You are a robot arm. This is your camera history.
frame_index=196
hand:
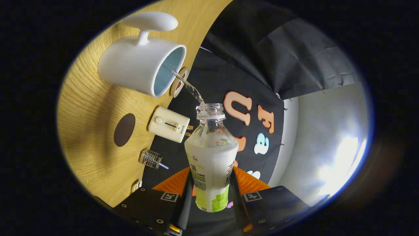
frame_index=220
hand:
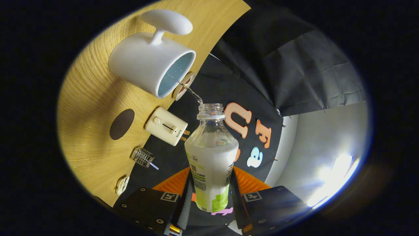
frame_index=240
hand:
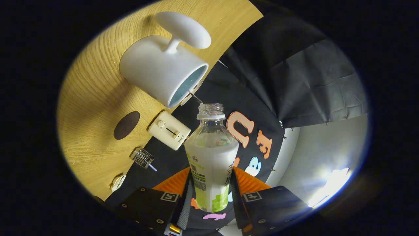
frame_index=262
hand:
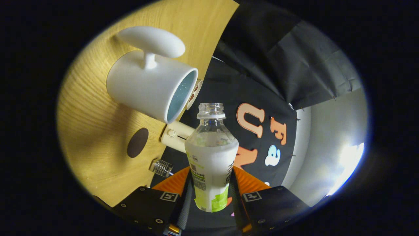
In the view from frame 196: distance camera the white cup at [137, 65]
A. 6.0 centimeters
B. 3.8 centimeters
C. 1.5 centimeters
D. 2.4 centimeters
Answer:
A.
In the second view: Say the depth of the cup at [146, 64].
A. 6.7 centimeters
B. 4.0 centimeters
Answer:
A.
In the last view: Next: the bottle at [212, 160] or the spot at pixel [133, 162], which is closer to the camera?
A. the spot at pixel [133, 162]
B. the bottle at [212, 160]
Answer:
B.
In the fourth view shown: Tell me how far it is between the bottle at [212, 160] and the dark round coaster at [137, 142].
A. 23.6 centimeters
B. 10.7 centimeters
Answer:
A.
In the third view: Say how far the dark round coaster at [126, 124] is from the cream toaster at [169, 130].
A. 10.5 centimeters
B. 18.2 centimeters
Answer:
B.
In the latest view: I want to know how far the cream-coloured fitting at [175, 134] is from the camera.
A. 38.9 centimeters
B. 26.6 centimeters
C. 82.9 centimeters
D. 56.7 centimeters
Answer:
A.
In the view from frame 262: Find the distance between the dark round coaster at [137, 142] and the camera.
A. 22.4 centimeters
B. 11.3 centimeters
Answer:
A.
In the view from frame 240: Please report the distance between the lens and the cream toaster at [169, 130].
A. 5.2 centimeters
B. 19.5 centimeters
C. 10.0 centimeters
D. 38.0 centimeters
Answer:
D.
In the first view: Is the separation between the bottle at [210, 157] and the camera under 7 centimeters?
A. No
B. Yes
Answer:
A.
